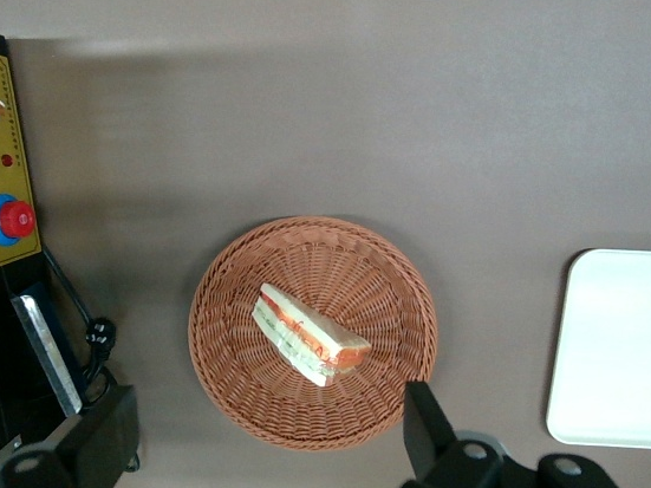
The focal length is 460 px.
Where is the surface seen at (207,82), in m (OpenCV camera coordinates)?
(-0.139, -0.191, 0.538)

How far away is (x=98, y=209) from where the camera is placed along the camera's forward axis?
0.58 meters

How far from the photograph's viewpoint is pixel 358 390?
0.59m

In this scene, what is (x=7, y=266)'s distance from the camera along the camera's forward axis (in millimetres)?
521

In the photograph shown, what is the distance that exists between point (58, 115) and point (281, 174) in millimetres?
281

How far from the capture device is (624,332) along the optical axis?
0.57 m

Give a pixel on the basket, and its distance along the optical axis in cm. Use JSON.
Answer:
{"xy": [221, 388], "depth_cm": 56.4}

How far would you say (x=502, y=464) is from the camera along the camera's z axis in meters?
0.10

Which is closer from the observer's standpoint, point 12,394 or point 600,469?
point 600,469

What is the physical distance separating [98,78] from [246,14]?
0.632ft

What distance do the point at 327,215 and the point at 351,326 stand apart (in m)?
0.14

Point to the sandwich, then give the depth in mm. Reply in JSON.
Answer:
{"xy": [308, 332], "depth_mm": 493}

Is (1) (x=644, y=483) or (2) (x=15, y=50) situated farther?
(1) (x=644, y=483)

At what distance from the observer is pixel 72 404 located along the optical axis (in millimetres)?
554

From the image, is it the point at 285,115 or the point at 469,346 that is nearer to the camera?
the point at 285,115

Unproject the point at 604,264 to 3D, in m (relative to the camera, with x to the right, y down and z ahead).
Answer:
(0.342, 0.024, 0.555)

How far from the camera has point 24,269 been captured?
21.57 inches

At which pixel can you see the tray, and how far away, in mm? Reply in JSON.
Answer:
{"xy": [633, 352], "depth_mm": 576}

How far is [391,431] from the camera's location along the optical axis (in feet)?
2.03

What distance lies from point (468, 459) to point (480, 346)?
518 mm
